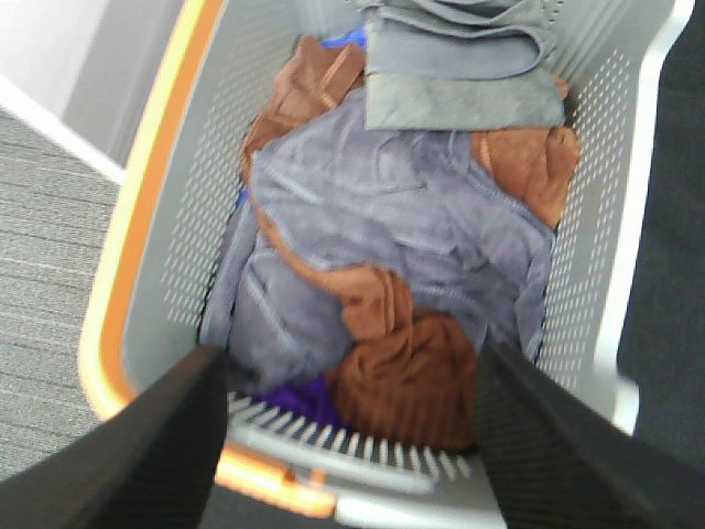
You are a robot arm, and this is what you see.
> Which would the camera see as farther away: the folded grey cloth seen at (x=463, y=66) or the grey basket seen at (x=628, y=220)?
the folded grey cloth
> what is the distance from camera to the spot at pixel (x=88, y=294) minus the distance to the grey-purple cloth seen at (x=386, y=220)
roughly 799 mm
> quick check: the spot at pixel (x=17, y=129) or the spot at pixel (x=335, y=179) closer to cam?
the spot at pixel (x=335, y=179)
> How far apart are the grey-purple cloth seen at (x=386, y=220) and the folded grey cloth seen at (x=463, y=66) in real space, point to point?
roughly 140 mm
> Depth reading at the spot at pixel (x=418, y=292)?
roughly 431 mm
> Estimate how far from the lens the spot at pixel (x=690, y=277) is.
roughly 447 mm
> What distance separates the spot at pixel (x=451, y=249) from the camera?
roughly 423 mm
